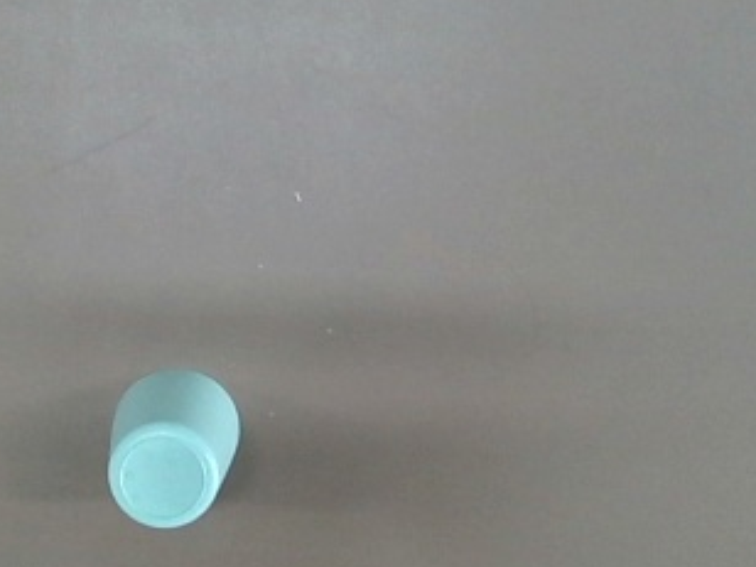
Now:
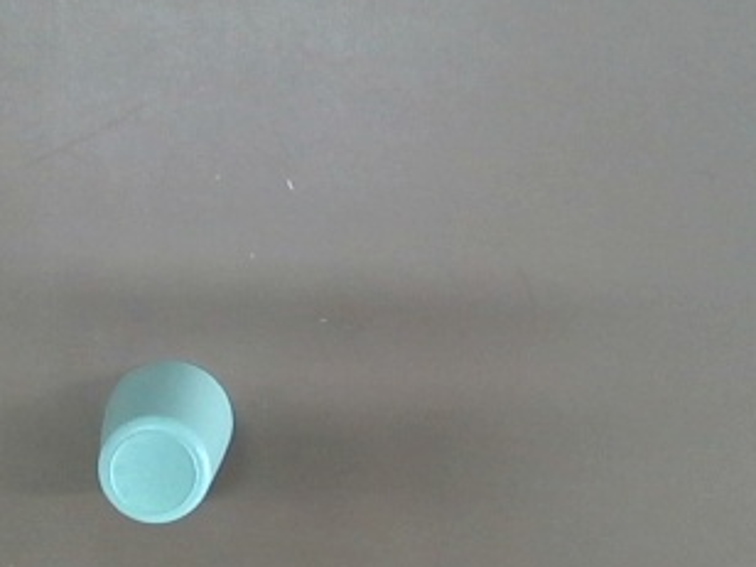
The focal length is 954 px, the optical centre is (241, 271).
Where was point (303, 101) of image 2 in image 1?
[311, 116]
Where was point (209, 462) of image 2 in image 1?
[217, 469]
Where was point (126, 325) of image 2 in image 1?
[136, 333]
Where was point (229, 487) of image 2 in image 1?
[236, 493]
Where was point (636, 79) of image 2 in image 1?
[638, 97]
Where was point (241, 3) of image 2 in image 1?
[252, 19]
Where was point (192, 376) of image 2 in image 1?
[201, 385]
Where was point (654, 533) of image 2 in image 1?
[653, 543]
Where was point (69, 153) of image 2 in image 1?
[82, 164]
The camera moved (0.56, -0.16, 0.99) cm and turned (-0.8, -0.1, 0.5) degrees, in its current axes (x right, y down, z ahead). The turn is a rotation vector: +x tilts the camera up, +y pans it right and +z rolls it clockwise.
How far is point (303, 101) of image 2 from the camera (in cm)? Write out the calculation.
In image 1: (311, 116)
Lens distortion: small
With the camera's turn undone = (311, 116) rotated by (0.8, 0.1, -0.5) degrees = (311, 102)
Shift in x = 311 - 303 = 8 px, too small to triangulate
Depth ≈ 53.0 cm
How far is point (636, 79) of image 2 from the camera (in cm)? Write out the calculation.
In image 1: (638, 97)
Lens distortion: small
With the camera's turn undone = (638, 97) rotated by (0.8, 0.1, -0.5) degrees = (639, 80)
Shift in x = 639 - 636 = 3 px, too small to triangulate
Depth ≈ 52.6 cm
